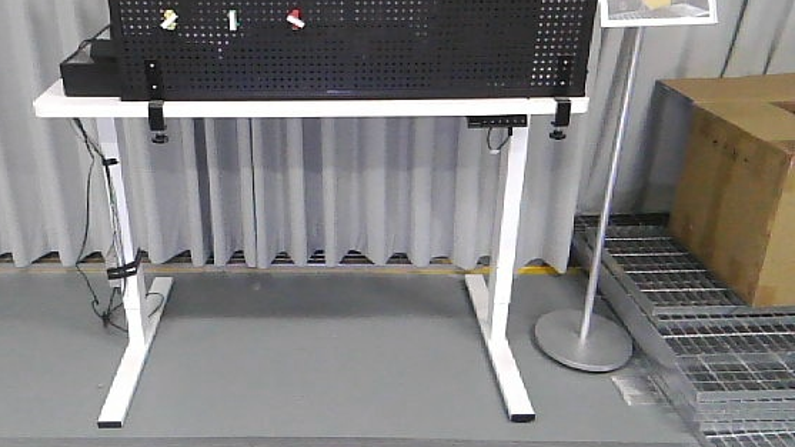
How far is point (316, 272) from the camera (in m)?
2.462
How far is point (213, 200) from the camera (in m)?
2.341
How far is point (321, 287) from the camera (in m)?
2.408
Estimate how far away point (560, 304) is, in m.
2.333
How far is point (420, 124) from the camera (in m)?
2.210
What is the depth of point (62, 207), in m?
2.411
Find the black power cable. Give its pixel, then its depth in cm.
(127, 263), 195.4 cm
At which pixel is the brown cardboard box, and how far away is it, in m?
(725, 143), 1.947 m
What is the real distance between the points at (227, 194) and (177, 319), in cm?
43.8
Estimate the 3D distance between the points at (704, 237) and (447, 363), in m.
0.843
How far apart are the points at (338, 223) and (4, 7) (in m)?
1.252
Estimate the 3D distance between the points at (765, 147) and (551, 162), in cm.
66.7
